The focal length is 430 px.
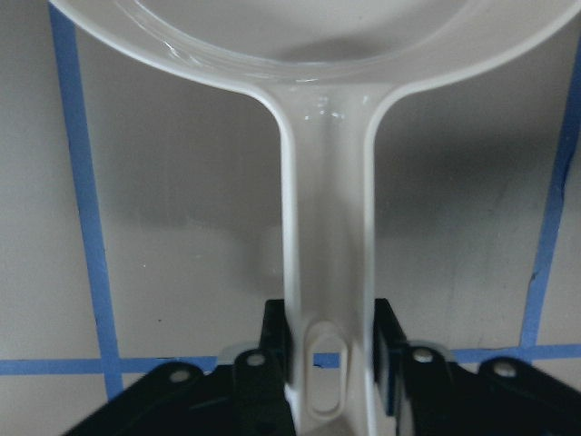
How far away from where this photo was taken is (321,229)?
0.15 metres

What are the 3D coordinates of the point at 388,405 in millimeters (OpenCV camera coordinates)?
(27, 56, 126)

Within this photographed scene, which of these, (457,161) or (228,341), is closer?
(457,161)

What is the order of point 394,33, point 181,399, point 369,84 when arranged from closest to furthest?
point 181,399, point 369,84, point 394,33

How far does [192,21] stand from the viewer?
180mm

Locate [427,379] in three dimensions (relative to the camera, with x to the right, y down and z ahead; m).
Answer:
(0.030, 0.038, 0.100)

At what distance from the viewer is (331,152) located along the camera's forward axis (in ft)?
0.49

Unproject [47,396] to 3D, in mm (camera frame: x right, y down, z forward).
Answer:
(-140, 101, 237)

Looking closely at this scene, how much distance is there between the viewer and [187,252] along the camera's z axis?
0.710 feet

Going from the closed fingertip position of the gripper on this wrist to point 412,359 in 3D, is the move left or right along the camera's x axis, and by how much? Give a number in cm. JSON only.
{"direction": "right", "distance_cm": 1.8}

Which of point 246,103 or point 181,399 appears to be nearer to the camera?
point 181,399

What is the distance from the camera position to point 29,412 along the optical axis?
0.785ft

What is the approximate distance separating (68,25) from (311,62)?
4.19 inches

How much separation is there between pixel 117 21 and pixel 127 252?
0.11 meters

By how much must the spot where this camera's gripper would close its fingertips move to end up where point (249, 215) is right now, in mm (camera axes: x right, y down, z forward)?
(-36, -39, 54)

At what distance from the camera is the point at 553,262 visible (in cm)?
23.1

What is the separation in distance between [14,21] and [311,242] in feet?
0.52

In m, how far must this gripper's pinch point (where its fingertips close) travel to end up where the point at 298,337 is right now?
0.02

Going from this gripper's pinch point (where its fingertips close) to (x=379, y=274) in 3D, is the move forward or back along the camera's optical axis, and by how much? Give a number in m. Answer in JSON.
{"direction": "forward", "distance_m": 0.068}

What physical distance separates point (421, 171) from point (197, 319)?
14.0cm

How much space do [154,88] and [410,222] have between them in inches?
5.51

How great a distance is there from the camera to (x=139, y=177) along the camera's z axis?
0.20 metres

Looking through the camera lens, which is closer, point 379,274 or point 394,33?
point 394,33

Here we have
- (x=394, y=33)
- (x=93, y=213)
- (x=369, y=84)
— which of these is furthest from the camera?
(x=93, y=213)

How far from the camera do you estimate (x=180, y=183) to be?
206mm

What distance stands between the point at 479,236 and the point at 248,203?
122 millimetres

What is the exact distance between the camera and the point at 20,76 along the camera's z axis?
187mm
